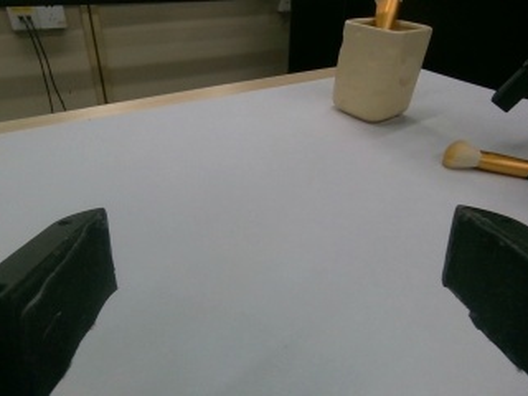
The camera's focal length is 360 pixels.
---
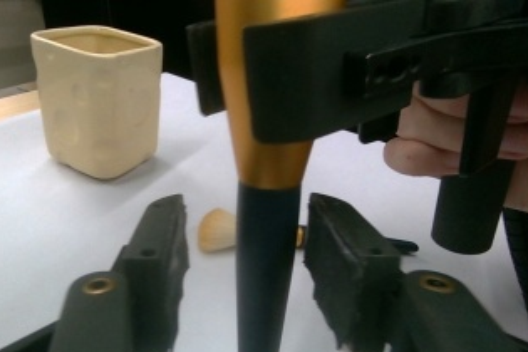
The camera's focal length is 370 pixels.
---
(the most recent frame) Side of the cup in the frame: left.
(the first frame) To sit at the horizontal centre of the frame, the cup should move left.
